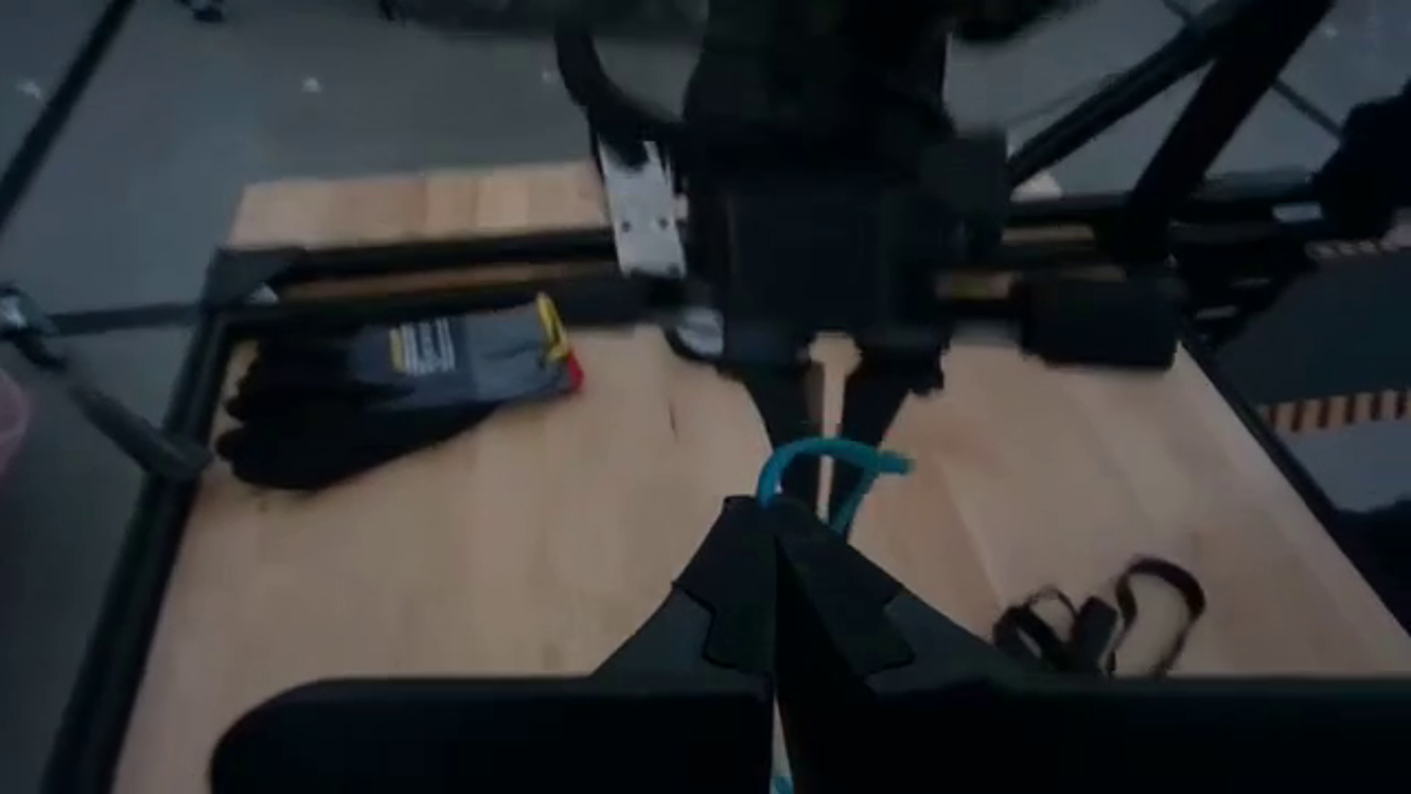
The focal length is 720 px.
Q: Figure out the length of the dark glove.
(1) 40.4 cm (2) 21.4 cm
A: (2) 21.4 cm
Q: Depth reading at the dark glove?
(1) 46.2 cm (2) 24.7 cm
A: (1) 46.2 cm
